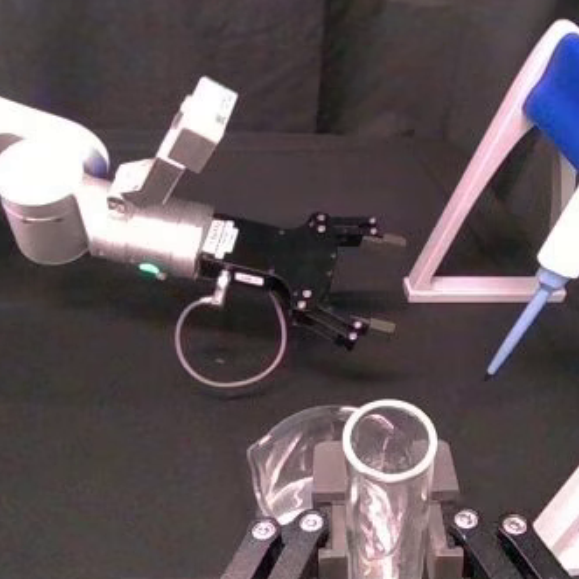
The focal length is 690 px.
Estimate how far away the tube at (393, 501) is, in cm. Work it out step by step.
True span ≈ 1.9 cm
Endpoints: (347, 501), (427, 501)
Apparent span = 427 - 347 = 80 px
Distance = focal length * true span / apparent span = 690 * 1.9 / 80 = 16.4 cm
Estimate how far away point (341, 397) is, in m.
0.558
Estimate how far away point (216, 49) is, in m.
0.856
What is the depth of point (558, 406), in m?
0.578
